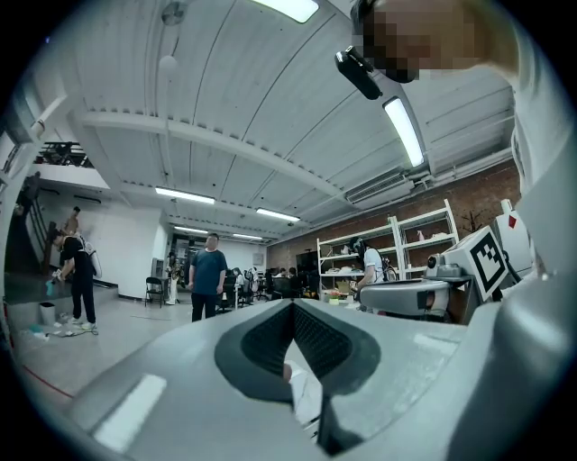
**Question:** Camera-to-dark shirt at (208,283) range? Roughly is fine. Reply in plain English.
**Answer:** I'd estimate 1.8 m.

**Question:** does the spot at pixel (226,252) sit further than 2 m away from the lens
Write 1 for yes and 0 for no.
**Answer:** 1

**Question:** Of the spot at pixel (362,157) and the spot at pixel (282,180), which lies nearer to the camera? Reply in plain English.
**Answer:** The spot at pixel (362,157) is closer to the camera.

